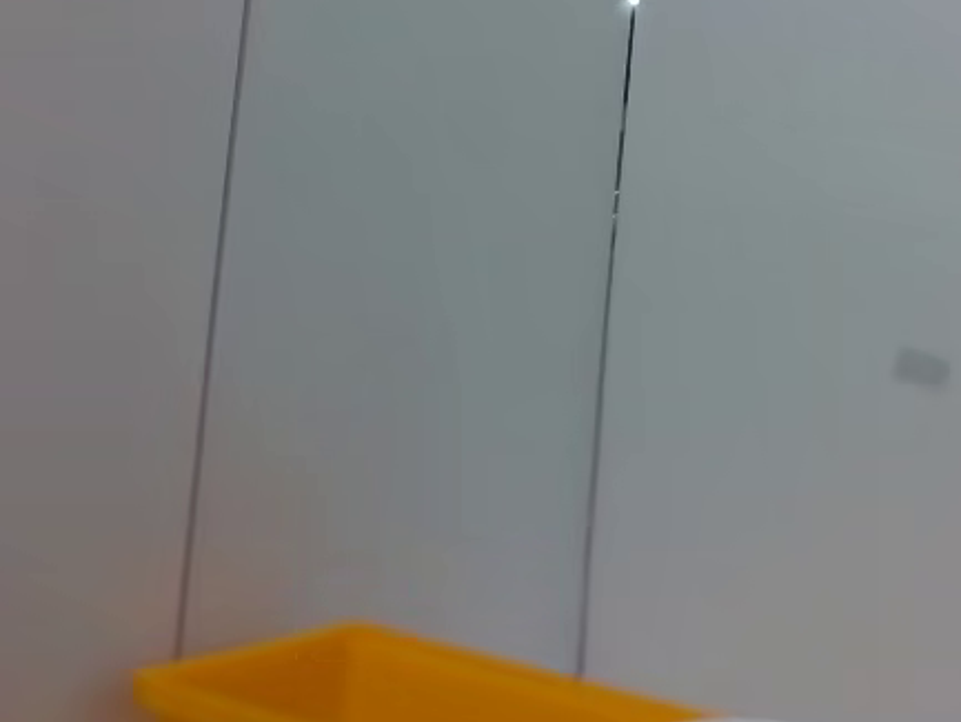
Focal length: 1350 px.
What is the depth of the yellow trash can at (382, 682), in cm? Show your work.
Real size ≈ 18.5 cm
Edges: (134, 682), (593, 682)
Size in pixels = 593 - 134 = 459 px
Depth = focal length · real size / size in pixels = 1350 · 18.5 / 459 = 54.4 cm
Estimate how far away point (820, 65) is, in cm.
82.7
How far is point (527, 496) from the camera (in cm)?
80.0
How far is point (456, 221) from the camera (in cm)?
72.1
